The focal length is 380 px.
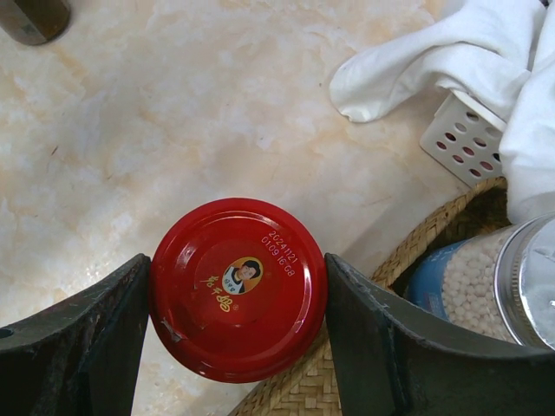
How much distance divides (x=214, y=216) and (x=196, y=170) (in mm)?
171

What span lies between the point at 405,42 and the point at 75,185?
264 millimetres

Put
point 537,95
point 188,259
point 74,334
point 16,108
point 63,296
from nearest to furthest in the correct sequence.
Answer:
point 74,334 → point 188,259 → point 537,95 → point 63,296 → point 16,108

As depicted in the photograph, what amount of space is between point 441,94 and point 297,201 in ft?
0.475

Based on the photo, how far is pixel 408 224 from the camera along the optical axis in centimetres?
28.7

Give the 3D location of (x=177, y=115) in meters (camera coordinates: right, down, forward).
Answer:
(-0.084, -0.077, 0.309)

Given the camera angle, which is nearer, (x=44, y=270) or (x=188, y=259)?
(x=188, y=259)

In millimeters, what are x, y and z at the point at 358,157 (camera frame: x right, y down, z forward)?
(63, -40, 300)

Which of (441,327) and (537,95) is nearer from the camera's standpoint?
(441,327)

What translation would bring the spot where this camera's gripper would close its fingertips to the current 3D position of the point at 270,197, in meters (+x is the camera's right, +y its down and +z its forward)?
(0.009, -0.030, 0.144)

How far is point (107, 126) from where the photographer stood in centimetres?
30.7

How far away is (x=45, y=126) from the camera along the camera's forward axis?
307mm

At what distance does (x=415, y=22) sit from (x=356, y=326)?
1.028 feet

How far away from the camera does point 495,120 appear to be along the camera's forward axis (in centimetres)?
21.6

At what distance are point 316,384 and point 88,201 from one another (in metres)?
0.221

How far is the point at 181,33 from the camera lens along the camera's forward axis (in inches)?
12.96

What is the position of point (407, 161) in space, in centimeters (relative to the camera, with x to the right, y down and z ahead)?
(10.0, -3.6, 29.9)

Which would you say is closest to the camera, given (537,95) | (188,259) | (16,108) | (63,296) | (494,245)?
(188,259)

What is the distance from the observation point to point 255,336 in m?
0.125

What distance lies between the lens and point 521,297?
0.126 metres

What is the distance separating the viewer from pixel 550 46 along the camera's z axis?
20.5 cm

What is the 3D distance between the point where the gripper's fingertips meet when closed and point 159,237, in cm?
15.5

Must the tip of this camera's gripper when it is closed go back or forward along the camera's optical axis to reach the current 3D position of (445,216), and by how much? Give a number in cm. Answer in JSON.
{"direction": "forward", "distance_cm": 7.6}

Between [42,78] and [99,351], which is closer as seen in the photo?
[99,351]

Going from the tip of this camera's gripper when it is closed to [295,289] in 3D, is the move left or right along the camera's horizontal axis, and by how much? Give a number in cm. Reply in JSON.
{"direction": "right", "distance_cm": 2.1}

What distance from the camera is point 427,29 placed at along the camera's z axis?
0.742 feet

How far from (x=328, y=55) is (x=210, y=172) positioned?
0.143 meters
